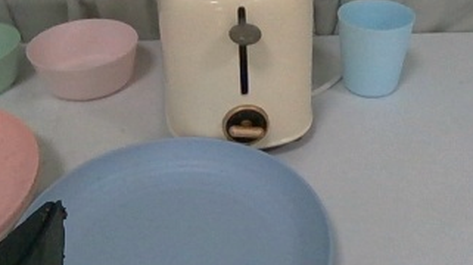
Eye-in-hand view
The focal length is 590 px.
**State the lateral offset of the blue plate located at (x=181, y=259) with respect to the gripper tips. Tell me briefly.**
4.6 centimetres to the left.

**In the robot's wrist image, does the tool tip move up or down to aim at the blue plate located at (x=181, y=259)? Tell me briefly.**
Shift down.

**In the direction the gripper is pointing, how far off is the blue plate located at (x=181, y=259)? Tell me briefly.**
The blue plate located at (x=181, y=259) is 22.5 centimetres ahead.

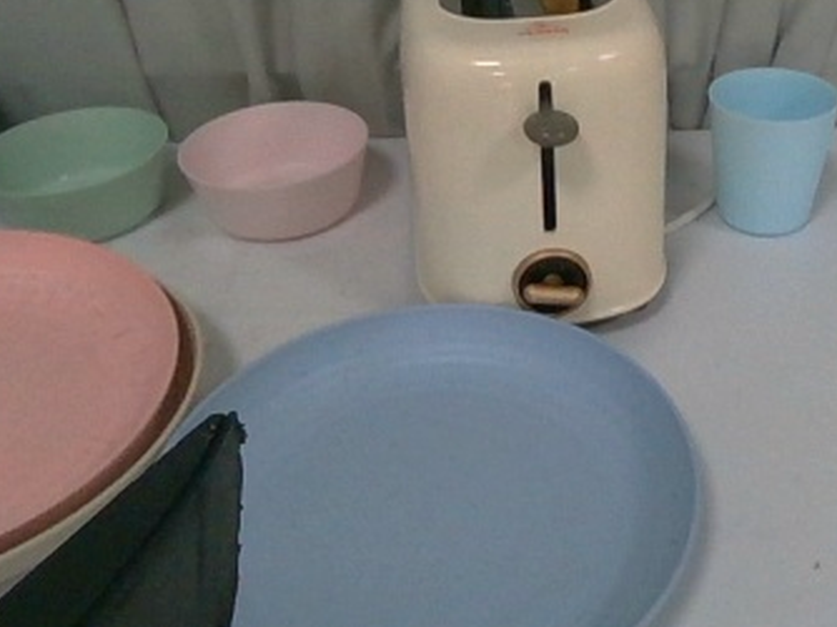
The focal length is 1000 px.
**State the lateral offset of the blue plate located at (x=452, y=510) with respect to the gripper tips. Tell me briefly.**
4.2 centimetres to the left.

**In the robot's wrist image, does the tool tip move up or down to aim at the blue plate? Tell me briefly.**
Shift down.

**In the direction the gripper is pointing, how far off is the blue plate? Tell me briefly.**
The blue plate is 22.5 centimetres ahead.

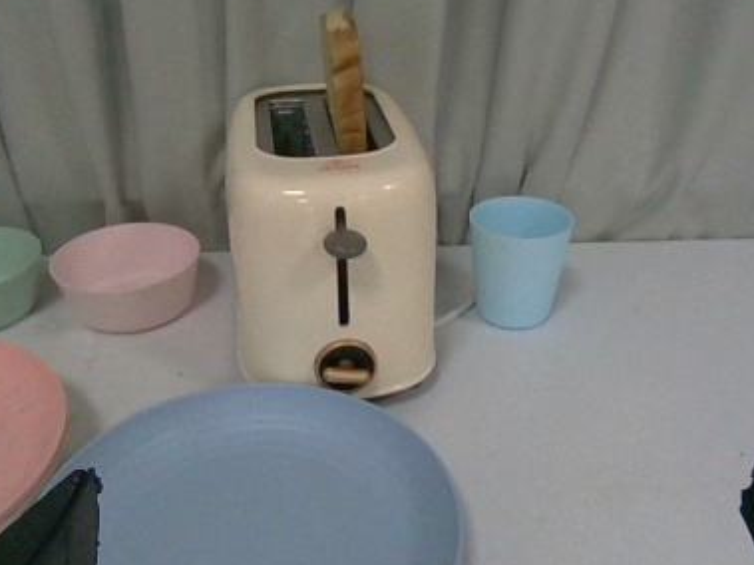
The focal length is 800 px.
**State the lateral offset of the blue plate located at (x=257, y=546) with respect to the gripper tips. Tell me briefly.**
4.7 centimetres to the left.

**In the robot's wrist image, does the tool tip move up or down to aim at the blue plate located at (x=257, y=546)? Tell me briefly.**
Shift down.

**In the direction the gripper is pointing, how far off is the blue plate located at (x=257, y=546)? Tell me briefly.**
The blue plate located at (x=257, y=546) is 22.6 centimetres ahead.

